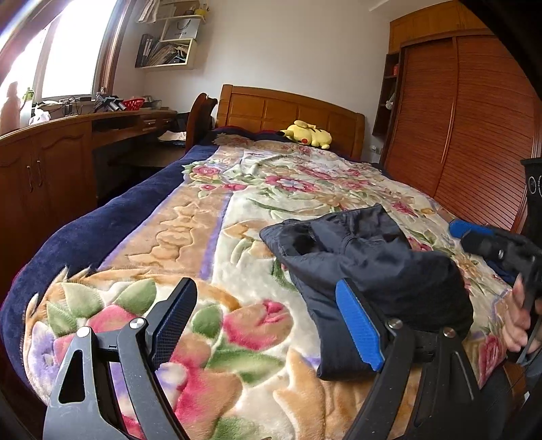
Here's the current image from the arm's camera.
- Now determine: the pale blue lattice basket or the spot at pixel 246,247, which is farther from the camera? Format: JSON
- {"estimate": null}
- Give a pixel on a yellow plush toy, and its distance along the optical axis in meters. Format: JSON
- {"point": [308, 134], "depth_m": 1.62}
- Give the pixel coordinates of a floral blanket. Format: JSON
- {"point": [210, 257]}
